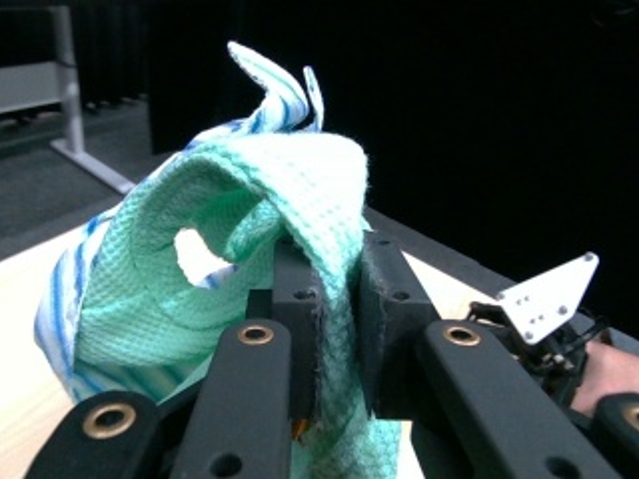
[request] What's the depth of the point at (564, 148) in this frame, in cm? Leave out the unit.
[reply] 90.0
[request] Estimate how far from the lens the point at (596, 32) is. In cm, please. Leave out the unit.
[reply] 80.5
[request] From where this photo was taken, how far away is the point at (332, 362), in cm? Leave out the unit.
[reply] 8.9
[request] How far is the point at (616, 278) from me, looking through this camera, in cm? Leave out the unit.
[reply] 94.0
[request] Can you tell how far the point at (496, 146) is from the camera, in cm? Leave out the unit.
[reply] 96.8
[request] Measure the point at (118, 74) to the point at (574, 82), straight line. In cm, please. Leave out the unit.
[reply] 211.3
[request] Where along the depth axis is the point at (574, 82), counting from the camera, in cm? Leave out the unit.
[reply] 85.0
